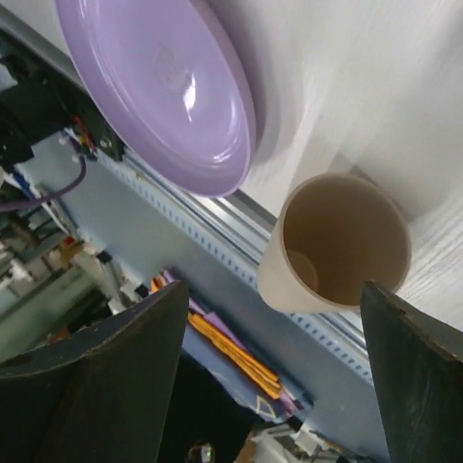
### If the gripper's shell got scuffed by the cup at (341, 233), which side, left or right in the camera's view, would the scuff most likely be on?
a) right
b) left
a

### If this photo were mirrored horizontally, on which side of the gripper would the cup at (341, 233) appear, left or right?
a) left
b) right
a

